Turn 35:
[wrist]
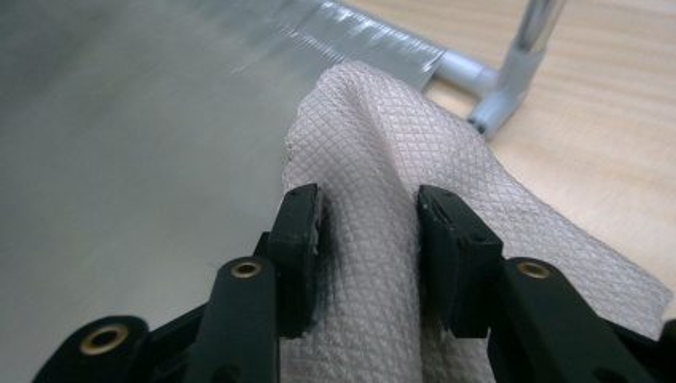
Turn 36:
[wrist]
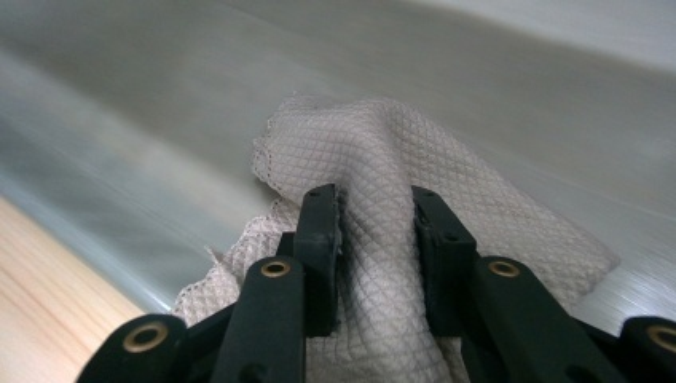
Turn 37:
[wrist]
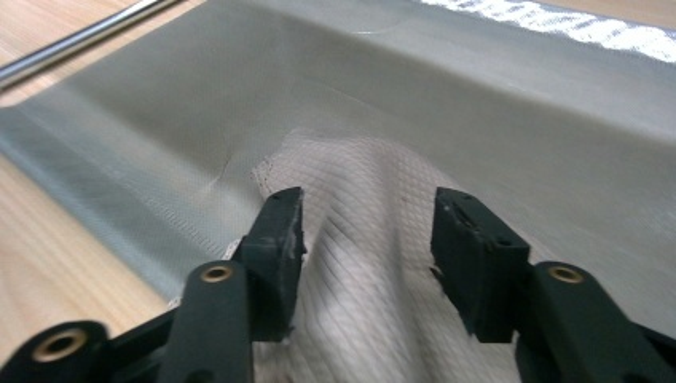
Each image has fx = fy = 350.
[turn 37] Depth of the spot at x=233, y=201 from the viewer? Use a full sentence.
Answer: Along the camera's viewing axis, the spot at x=233, y=201 is 15.8 centimetres out.
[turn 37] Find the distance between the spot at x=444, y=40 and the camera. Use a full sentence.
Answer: In camera coordinates, the spot at x=444, y=40 has a depth of 21.6 centimetres.
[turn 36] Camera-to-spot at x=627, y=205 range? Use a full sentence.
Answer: The distance between the camera and the spot at x=627, y=205 comes out to 15.3 centimetres.
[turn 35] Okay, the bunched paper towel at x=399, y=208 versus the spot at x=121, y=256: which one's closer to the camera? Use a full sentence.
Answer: Between the bunched paper towel at x=399, y=208 and the spot at x=121, y=256, the lens is nearest to the bunched paper towel at x=399, y=208.
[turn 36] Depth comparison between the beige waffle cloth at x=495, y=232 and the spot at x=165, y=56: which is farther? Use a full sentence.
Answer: Between the beige waffle cloth at x=495, y=232 and the spot at x=165, y=56, the greater distance from the camera belongs to the spot at x=165, y=56.
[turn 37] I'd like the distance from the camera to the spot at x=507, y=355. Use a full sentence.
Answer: The photo places the spot at x=507, y=355 at a depth of 8.9 centimetres.
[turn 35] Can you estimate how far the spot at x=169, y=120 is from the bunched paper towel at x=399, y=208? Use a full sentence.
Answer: The Euclidean distance from the bunched paper towel at x=399, y=208 to the spot at x=169, y=120 measures 11.8 centimetres.
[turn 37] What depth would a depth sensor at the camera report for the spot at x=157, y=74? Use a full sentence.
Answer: The spot at x=157, y=74 lies at roughly 23.3 centimetres from the camera.
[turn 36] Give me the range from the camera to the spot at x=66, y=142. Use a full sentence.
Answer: The estimated depth of the spot at x=66, y=142 from the camera is 19.3 centimetres.
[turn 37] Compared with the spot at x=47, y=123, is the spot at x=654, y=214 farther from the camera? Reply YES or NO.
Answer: NO.
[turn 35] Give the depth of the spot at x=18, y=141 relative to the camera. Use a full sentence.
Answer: The spot at x=18, y=141 is at a depth of 16.1 centimetres.
